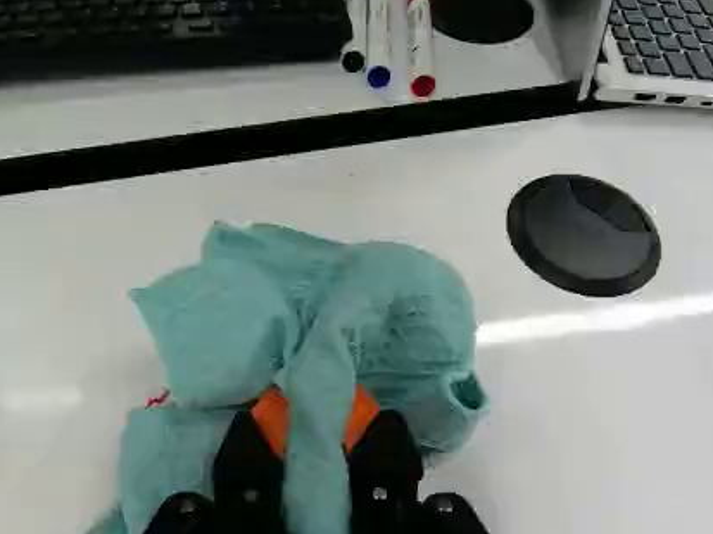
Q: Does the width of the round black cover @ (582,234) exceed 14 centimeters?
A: No.
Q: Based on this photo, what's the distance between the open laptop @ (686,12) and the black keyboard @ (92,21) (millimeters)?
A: 451 millimeters.
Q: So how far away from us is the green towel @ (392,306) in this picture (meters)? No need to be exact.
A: 0.15 meters.
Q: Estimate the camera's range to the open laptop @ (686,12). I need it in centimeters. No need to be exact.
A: 31 centimeters.
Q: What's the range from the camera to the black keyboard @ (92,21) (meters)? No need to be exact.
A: 0.28 meters.
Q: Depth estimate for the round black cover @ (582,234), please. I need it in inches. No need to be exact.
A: 10 inches.
